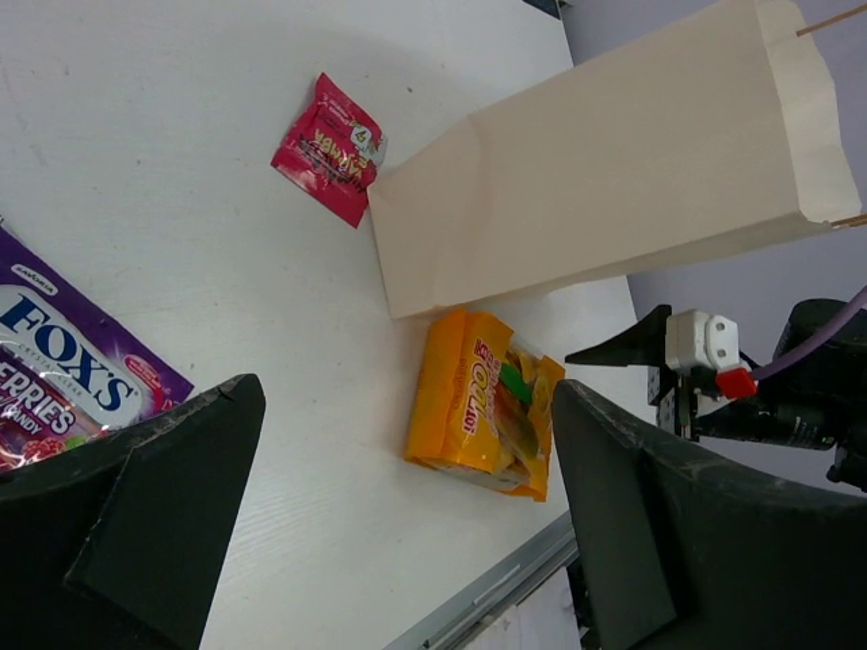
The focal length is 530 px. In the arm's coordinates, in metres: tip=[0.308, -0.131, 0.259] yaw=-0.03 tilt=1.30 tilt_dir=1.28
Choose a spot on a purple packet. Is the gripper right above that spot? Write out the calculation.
Purple packet: pixel (79, 378)
Where the gripper would land: (138, 445)
Error right in the picture ≈ -0.043 m
Error up in the picture ≈ 0.030 m
Picture right, in the arm's axes = (cos(yaw), sin(yaw)) = (cos(-0.03), sin(-0.03)) = (1.000, -0.030)
Picture up, in the arm's axes = (-sin(yaw), cos(yaw)) = (0.030, 1.000)
Move = error right * picture right + error up * picture up = -0.043 * (1.000, -0.030) + 0.030 * (0.030, 1.000) = (-0.042, 0.031) m
Target = tip + move = (0.308, -0.131) + (-0.042, 0.031) = (0.266, -0.100) m
Distance to move = sqrt((-0.042)^2 + 0.031^2) = 0.052 m
Lined up (within 0.02 m)? 0.052 >= 0.02, so no
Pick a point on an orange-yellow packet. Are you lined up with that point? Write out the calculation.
Orange-yellow packet: pixel (480, 427)
Where the gripper would land: (138, 445)
Error right in the picture ≈ 0.230 m
Error up in the picture ≈ 0.027 m
Picture right, in the arm's axes = (cos(yaw), sin(yaw)) = (cos(-0.03), sin(-0.03)) = (1.000, -0.030)
Picture up, in the arm's axes = (-sin(yaw), cos(yaw)) = (0.030, 1.000)
Move = error right * picture right + error up * picture up = 0.230 * (1.000, -0.030) + 0.027 * (0.030, 1.000) = (0.231, 0.020) m
Target = tip + move = (0.308, -0.131) + (0.231, 0.020) = (0.539, -0.111) m
Distance to move = sqrt(0.231^2 + 0.020^2) = 0.232 m
Lined up (within 0.02 m)? 0.232 >= 0.02, so no
